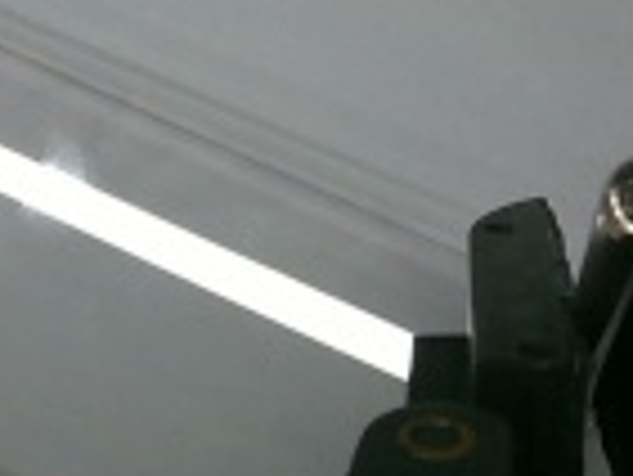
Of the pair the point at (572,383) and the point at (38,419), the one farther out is the point at (38,419).
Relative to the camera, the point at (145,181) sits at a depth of 14 cm.
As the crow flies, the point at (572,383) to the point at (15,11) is 11 cm.
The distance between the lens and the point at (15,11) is 15 cm.
